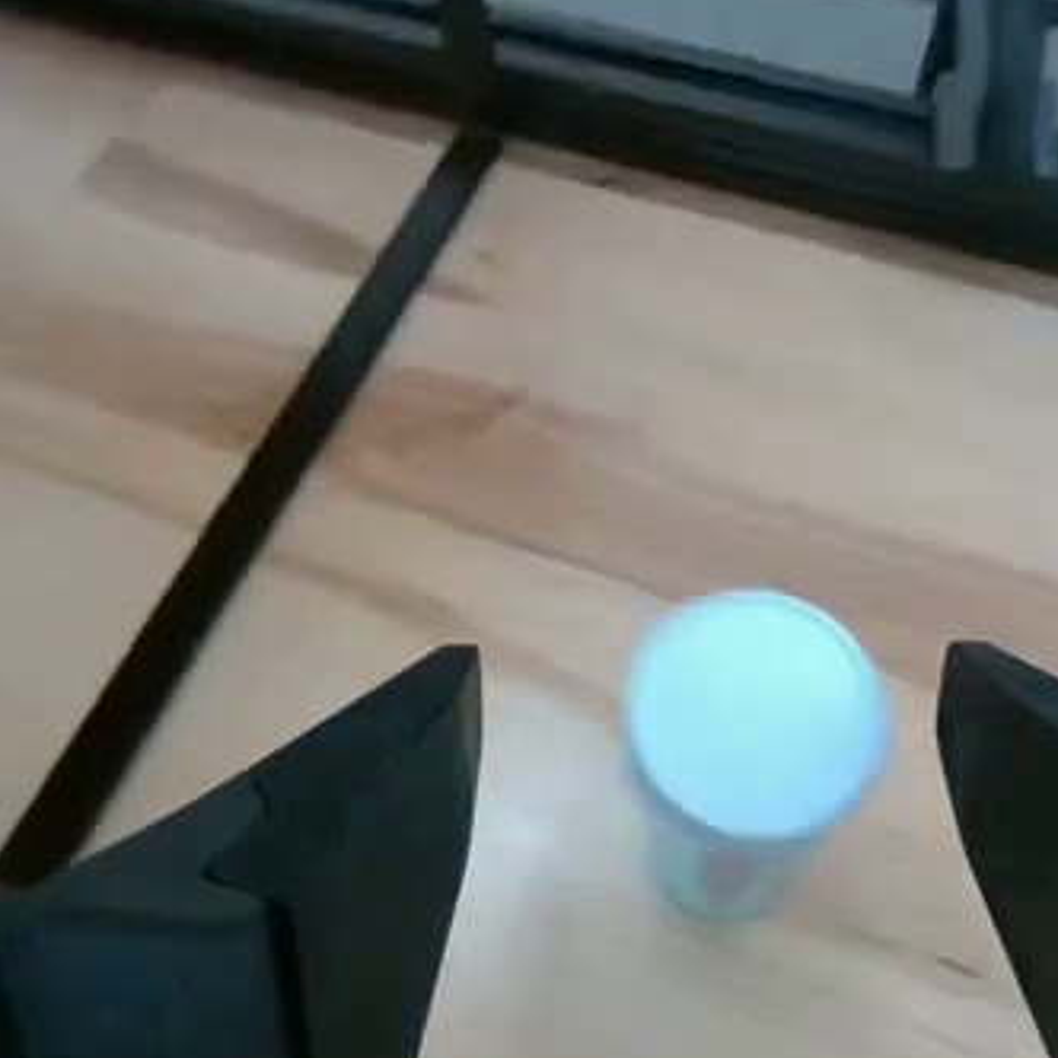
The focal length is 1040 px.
In the real world, how wide is the white cap? A rough figure will do. 1 in
